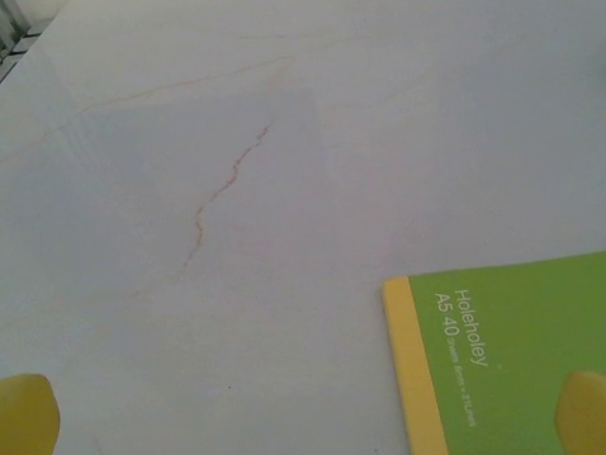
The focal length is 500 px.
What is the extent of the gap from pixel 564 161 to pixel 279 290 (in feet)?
0.437

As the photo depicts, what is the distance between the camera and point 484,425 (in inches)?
5.89

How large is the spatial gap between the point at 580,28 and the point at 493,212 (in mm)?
149

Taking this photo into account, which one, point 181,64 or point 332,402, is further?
point 181,64

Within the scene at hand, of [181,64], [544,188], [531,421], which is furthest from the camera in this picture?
[181,64]

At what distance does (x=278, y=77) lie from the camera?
0.291 m

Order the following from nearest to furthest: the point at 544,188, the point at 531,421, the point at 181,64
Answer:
the point at 531,421, the point at 544,188, the point at 181,64

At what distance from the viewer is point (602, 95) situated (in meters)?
0.235

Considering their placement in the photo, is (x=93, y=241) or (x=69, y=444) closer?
(x=69, y=444)

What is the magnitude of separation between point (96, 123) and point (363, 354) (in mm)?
215

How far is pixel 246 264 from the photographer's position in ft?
0.673

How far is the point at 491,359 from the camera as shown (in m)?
0.162

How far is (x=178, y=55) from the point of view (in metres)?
0.329

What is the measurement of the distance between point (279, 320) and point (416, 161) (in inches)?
3.84

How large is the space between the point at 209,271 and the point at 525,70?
191mm

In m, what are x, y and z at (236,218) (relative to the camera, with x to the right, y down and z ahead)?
(-0.030, -0.004, 0.223)

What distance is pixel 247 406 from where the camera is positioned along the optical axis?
0.546ft

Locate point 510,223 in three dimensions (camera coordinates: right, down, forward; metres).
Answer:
(0.081, -0.002, 0.196)

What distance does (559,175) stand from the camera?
0.208 m

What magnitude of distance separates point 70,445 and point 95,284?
0.067 meters

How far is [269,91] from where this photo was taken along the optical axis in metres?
0.283

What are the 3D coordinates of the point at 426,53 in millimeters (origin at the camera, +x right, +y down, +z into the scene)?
(70, -99, 282)

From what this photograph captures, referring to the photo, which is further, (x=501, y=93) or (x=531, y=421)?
(x=501, y=93)
